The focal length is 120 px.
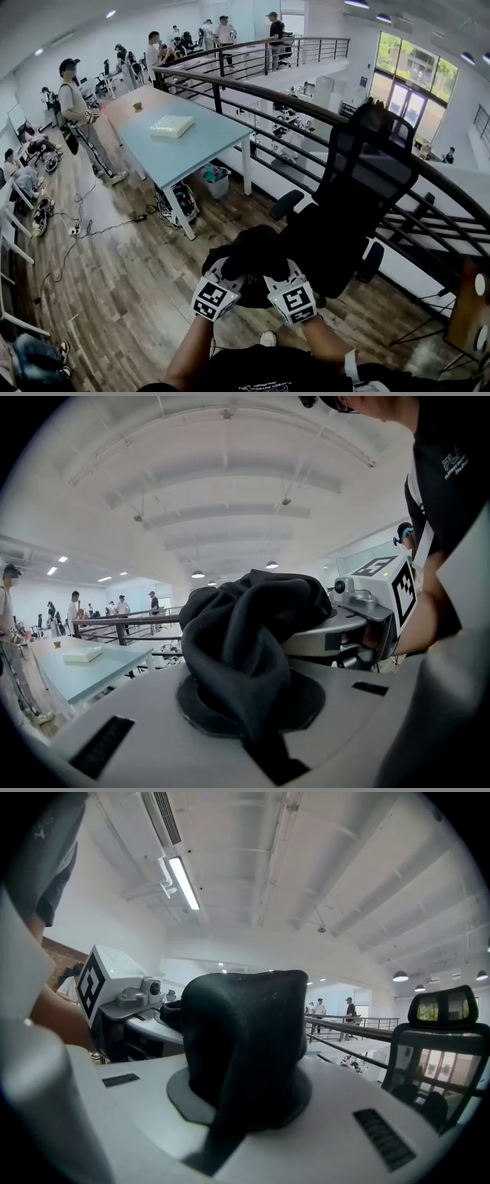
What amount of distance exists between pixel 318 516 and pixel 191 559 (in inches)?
231.17

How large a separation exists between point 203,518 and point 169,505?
3.919ft

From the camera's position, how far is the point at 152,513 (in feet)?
8.061

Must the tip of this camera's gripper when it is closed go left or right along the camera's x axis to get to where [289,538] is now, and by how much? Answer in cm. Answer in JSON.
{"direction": "right", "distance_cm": 206.6}

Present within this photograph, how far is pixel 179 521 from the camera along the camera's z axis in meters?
3.157

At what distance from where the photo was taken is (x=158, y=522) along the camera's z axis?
2873 mm

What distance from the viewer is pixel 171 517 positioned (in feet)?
9.484

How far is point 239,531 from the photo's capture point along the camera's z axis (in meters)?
4.250

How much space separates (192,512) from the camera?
115.68 inches

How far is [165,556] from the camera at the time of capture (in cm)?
445.9

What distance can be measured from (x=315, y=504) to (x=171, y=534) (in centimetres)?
519.0

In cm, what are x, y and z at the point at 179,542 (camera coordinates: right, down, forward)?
(-275.3, -207.0, 417.7)

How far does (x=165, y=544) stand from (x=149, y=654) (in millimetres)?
4877

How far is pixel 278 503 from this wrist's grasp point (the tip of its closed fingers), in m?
4.174

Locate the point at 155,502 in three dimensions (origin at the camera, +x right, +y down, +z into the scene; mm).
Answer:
(-2345, -2356, 2105)

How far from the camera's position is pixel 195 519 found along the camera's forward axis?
3257mm

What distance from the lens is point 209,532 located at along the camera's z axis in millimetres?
4085

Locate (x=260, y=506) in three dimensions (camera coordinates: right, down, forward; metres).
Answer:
(0.451, -2.682, 3.099)

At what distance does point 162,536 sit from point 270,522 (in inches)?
160.95

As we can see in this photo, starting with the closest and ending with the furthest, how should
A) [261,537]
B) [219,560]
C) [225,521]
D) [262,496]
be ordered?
1. [262,496]
2. [225,521]
3. [261,537]
4. [219,560]

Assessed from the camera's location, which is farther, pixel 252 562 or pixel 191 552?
pixel 252 562

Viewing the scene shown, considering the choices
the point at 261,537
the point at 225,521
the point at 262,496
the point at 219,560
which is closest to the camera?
the point at 262,496

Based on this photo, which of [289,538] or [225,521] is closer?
[225,521]

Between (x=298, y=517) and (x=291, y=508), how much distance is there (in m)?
0.569

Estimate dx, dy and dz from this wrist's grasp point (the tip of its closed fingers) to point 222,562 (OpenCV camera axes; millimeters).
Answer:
(-1285, -1684, 6128)

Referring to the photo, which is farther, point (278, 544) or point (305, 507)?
point (278, 544)
